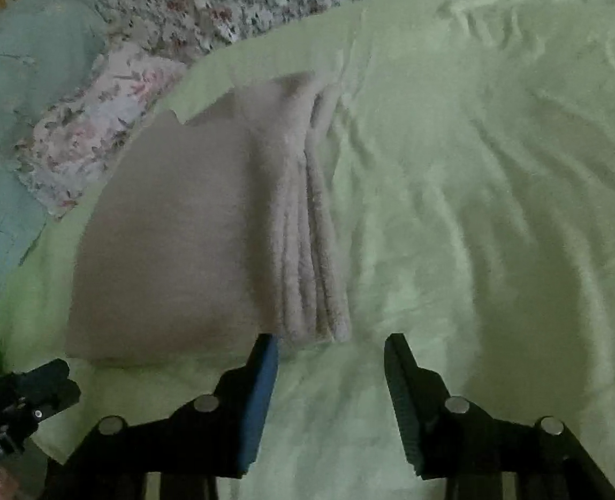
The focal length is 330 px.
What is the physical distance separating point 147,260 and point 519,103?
12.33 inches

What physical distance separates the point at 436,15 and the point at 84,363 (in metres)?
0.576

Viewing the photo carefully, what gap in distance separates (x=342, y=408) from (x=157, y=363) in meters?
0.138

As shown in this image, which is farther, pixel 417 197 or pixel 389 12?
pixel 389 12

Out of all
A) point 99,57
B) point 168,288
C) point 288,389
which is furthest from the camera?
point 99,57

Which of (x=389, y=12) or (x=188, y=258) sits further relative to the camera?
(x=389, y=12)

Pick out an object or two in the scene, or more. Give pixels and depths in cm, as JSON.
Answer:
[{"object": "cloth", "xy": [202, 237], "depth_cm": 20.0}, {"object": "green sheet", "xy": [546, 174], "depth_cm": 16.4}]

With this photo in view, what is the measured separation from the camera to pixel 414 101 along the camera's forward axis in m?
0.267

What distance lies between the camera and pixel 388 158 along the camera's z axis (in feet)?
0.774

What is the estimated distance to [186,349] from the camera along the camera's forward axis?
17.1 cm

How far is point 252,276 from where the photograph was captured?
17.1 cm

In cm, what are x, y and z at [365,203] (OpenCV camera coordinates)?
(3.9, -3.1, 21.8)

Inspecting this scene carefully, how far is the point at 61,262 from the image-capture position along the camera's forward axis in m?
0.419

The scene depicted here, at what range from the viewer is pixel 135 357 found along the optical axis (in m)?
0.193

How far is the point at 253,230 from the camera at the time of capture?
182 mm

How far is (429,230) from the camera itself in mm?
186

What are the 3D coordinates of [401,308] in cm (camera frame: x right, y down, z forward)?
(4.8, 3.0, 16.4)

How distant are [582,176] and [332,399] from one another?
0.197 metres
